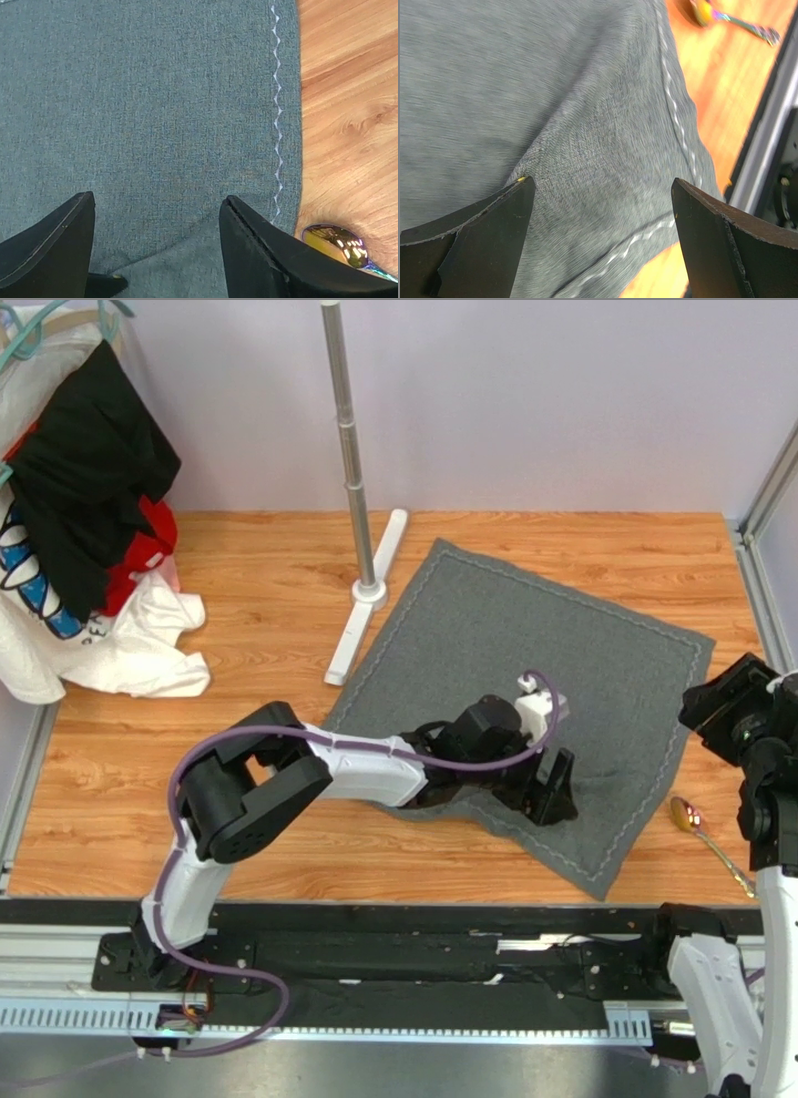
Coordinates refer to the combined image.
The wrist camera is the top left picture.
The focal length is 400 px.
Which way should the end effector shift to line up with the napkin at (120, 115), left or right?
left

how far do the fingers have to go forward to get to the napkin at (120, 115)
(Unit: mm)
226

